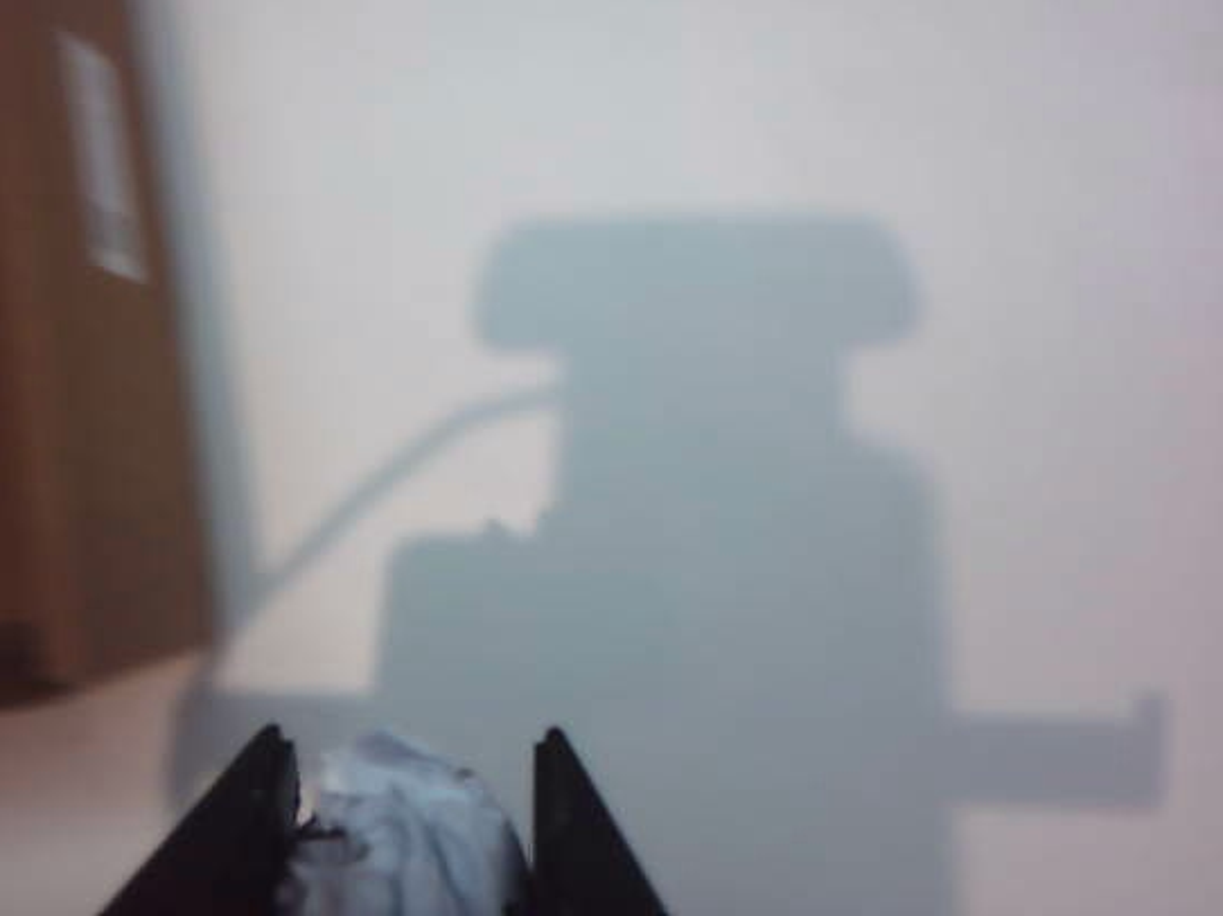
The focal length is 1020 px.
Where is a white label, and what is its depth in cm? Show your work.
Position in the image: (104, 147)
Opposite edges: (85, 42), (120, 276)
Span in pixels = √((120 − 85)² + (276 − 42)²) = 237 px
Actual span ≈ 4.4 cm
Depth = focal length × actual span ÷ span in pixels = 1020 × 4.4 ÷ 237 = 18.9 cm
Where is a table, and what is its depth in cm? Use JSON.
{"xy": [727, 513], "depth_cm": 20.3}
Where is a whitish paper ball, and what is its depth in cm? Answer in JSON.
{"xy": [400, 840], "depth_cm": 8.9}
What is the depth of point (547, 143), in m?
0.213
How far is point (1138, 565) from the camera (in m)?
0.196
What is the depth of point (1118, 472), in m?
0.198
